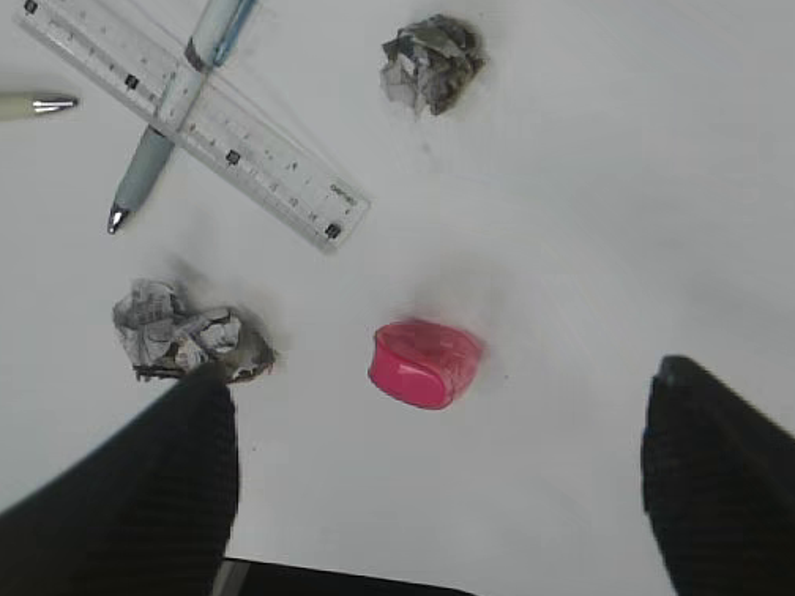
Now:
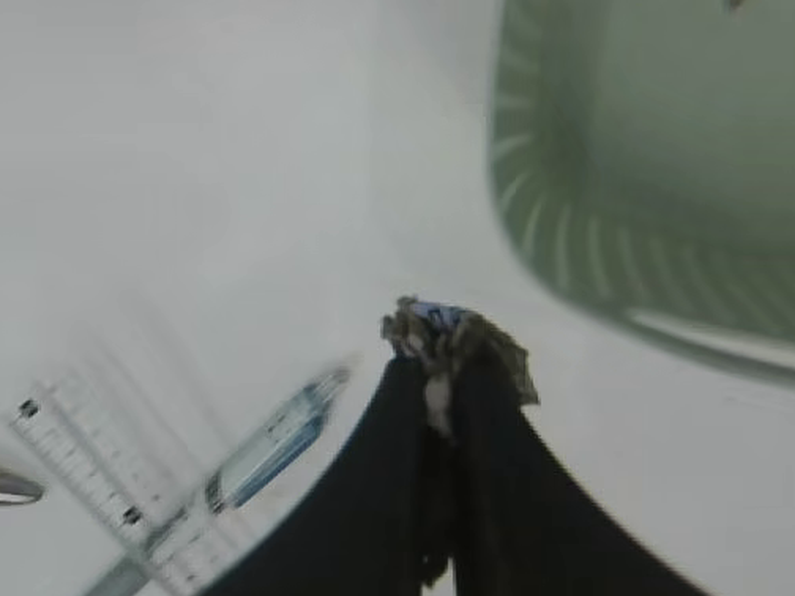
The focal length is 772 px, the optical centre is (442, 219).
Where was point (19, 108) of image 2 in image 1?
out of view
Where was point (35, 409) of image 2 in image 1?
[35, 5]
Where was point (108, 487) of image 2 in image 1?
[106, 61]
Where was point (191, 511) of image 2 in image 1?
[178, 70]
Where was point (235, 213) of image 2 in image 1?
out of view
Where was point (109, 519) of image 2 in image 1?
[116, 90]
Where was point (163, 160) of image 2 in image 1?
out of view
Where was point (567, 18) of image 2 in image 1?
out of view
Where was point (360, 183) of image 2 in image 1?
out of view
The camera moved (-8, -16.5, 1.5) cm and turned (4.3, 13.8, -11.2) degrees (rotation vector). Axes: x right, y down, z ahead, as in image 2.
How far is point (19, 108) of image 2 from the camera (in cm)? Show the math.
Same point in image 1: out of view, so can't triangulate
Depth by eye ≈ 26.7 cm
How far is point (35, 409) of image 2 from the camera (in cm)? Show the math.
Same point in image 1: (35, 5)
Lens distortion: small
Corrected for the turn = (35, 5) rotated by (-4.3, -13.8, 11.2) degrees = (-172, -70)
Disparity in y = -70 - 409 = -479 px
Pixels from centre = -70 - 219 = -289 px
Depth = (focal length · move down - pixels from centre · move ahead) / disparity = (772 · (-16.5) - (-289) · 1.5) / (-479) = (-12738 - (-433.5)) / (-479) = -12304.5 / (-479) = 25.7 cm
